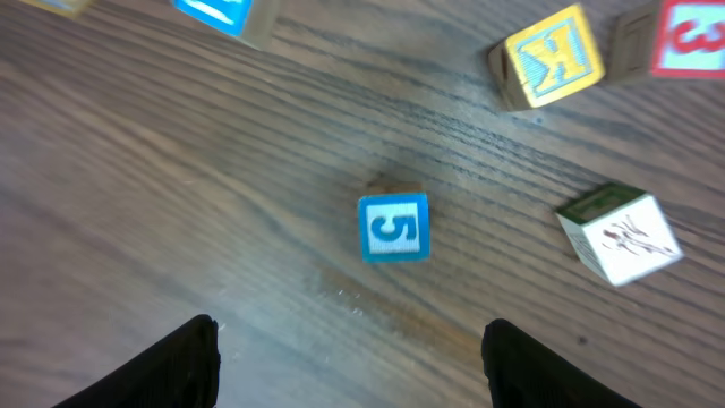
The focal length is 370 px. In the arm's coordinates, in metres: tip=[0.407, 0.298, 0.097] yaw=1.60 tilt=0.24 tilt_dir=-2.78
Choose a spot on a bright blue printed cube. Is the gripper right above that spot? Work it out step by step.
Bright blue printed cube: at (393, 213)
Going straight down, the gripper lands at: (372, 248)
Gap right in the image ≈ 0.009 m
Gap up in the image ≈ 0.017 m
Image right, in the arm's axes = (cos(yaw), sin(yaw)) = (cos(1.60), sin(1.60)) = (-0.029, 1.000)
Image up, in the arm's axes = (-sin(yaw), cos(yaw)) = (-1.000, -0.029)
Move = gap right × image right + gap up × image up = 0.009 × (-0.029, 1.000) + 0.017 × (-1.000, -0.029) = (-0.017, 0.009) m
Goal = tip + move = (0.407, 0.298) + (-0.017, 0.009) = (0.390, 0.307) m
Length of the move = √((-0.017)² + 0.009²) = 0.019 m
Lined up (within 0.02 m)? 0.019 < 0.02, so yes
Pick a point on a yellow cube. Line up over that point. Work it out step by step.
Yellow cube: at (545, 64)
Going straight down, the gripper lands at: (372, 248)
Gap right in the image ≈ 0.067 m
Gap up in the image ≈ 0.078 m
Image right, in the arm's axes = (cos(yaw), sin(yaw)) = (cos(1.60), sin(1.60)) = (-0.029, 1.000)
Image up, in the arm's axes = (-sin(yaw), cos(yaw)) = (-1.000, -0.029)
Move = gap right × image right + gap up × image up = 0.067 × (-0.029, 1.000) + 0.078 × (-1.000, -0.029) = (-0.080, 0.065) m
Goal = tip + move = (0.407, 0.298) + (-0.080, 0.065) = (0.327, 0.363) m
Length of the move = √((-0.080)² + 0.065²) = 0.103 m
Lined up to begin with (within 0.02 m)? 0.103 ≥ 0.02, so no
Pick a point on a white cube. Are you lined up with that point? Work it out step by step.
White cube: at (615, 226)
Going straight down, the gripper lands at: (372, 248)
Gap right in the image ≈ 0.102 m
Gap up in the image ≈ 0.013 m
Image right, in the arm's axes = (cos(yaw), sin(yaw)) = (cos(1.60), sin(1.60)) = (-0.029, 1.000)
Image up, in the arm's axes = (-sin(yaw), cos(yaw)) = (-1.000, -0.029)
Move = gap right × image right + gap up × image up = 0.102 × (-0.029, 1.000) + 0.013 × (-1.000, -0.029) = (-0.016, 0.102) m
Goal = tip + move = (0.407, 0.298) + (-0.016, 0.102) = (0.391, 0.400) m
Length of the move = √((-0.016)² + 0.102²) = 0.103 m
Lined up (within 0.02 m)? 0.103 ≥ 0.02, so no
